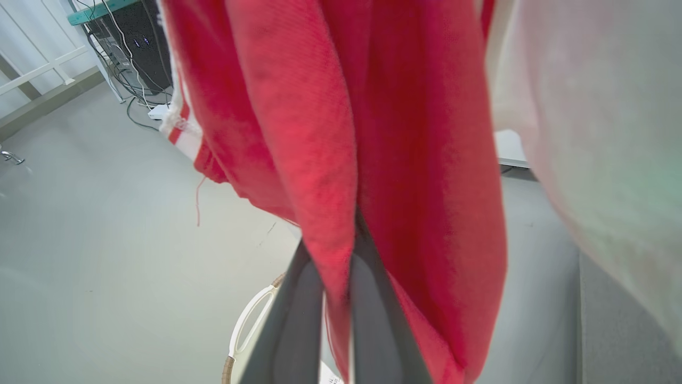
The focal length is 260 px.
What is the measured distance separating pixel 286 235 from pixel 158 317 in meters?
0.352

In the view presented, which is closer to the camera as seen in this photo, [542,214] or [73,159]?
[542,214]

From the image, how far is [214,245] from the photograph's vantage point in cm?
72.0

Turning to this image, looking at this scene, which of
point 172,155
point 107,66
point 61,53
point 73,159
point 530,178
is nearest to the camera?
point 530,178

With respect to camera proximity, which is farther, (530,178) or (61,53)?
(61,53)

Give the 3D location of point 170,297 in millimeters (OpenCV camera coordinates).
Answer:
(-415, 266, 633)

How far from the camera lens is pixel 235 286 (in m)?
0.626

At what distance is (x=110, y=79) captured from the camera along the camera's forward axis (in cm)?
150.1

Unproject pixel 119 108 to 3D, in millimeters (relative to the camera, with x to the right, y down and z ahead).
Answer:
(-1307, -488, 1511)

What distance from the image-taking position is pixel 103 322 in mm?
611

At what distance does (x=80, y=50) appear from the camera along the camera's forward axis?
1839mm

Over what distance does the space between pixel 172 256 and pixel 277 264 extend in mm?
319

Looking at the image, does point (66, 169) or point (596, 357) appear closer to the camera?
point (596, 357)

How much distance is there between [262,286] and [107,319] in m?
0.402

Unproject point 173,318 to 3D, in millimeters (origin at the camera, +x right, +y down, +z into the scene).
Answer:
(-383, 299, 594)

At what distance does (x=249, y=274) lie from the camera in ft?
2.102

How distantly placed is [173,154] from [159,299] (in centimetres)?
63.5

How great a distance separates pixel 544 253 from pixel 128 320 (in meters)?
0.977

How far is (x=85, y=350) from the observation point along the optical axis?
0.569m

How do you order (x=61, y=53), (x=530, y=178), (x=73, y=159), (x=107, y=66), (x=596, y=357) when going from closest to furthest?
1. (x=596, y=357)
2. (x=530, y=178)
3. (x=73, y=159)
4. (x=107, y=66)
5. (x=61, y=53)

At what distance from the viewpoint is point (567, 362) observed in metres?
0.418

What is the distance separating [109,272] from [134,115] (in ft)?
3.442

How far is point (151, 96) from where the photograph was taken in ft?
4.970
